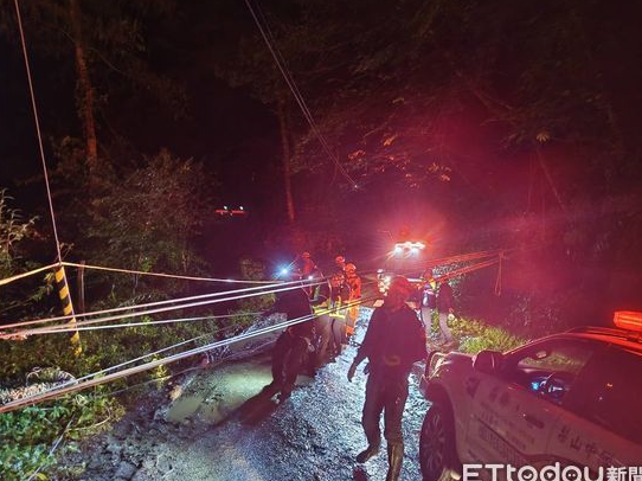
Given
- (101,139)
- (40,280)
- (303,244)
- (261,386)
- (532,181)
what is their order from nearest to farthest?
(261,386) → (40,280) → (532,181) → (101,139) → (303,244)

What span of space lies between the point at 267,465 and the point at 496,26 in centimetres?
641

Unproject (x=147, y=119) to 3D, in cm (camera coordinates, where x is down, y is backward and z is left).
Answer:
(-432, -1635, 617)

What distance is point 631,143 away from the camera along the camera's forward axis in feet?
18.9

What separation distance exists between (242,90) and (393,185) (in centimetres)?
770

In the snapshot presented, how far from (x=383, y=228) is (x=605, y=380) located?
64.9 ft

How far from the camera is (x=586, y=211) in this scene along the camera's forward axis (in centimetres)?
760

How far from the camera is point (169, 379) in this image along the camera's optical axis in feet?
21.9

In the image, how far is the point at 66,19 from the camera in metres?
9.69

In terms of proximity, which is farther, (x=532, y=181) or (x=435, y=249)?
(x=435, y=249)

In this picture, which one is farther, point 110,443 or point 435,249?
point 435,249

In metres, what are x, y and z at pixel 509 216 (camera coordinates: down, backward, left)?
(-0.54, -10.27, -4.22)

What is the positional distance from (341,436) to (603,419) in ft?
9.96

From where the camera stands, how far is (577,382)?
3.13m

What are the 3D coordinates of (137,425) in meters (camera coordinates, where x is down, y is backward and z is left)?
(2.09, -5.25, 2.06)

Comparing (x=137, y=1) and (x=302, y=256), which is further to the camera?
(x=137, y=1)

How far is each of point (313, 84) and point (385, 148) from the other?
7.75 feet

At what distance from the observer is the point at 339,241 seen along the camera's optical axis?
22.5m

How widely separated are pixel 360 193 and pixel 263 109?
6490mm

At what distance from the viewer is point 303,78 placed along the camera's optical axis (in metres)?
10.8

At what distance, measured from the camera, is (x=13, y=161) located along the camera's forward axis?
17.2 meters

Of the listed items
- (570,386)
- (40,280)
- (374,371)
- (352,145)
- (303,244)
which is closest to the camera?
(570,386)

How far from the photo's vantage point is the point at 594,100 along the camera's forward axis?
18.1 feet
